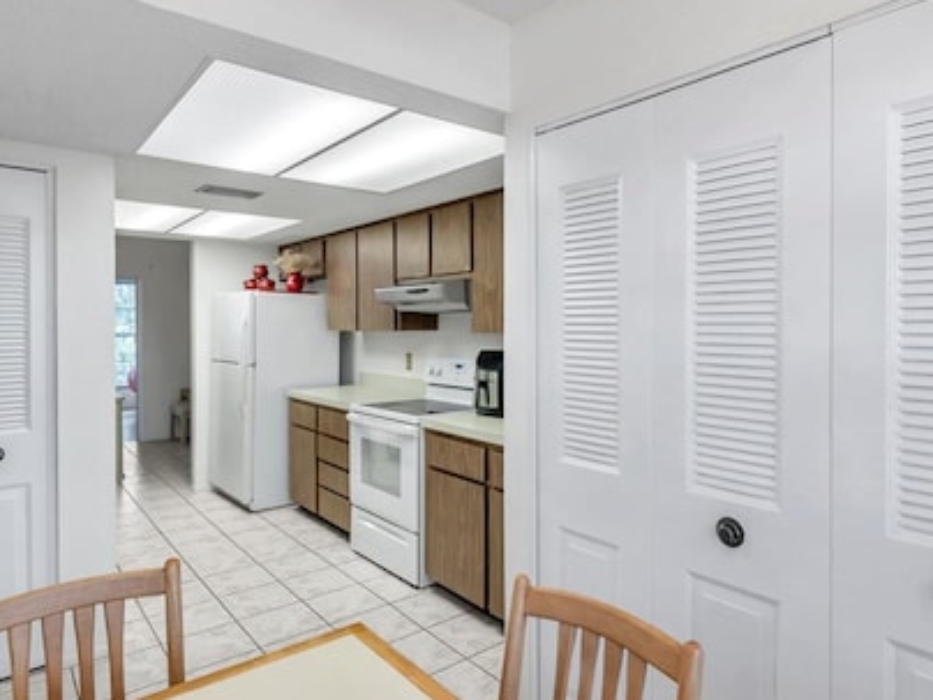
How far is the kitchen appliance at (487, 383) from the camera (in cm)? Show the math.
Edges: (488, 349), (488, 416)
Real span ~ 37.1 cm
Apparent span = 416 - 349 = 67 px
Focal length ~ 620 px
Depth = focal length * real span / apparent span = 620 * 37.1 / 67 = 343.3 cm
